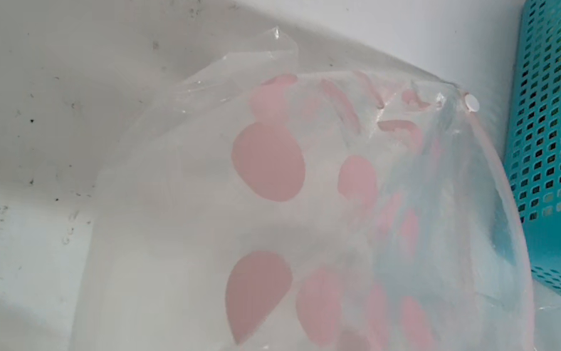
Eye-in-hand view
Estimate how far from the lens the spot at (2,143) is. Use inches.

about 10 in

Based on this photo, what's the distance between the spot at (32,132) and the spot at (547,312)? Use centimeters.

about 42 cm

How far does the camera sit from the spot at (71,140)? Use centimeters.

about 26 cm

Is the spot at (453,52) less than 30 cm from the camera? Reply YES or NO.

NO

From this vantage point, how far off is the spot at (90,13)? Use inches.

about 11 in

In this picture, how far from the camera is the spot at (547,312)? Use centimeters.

about 42 cm

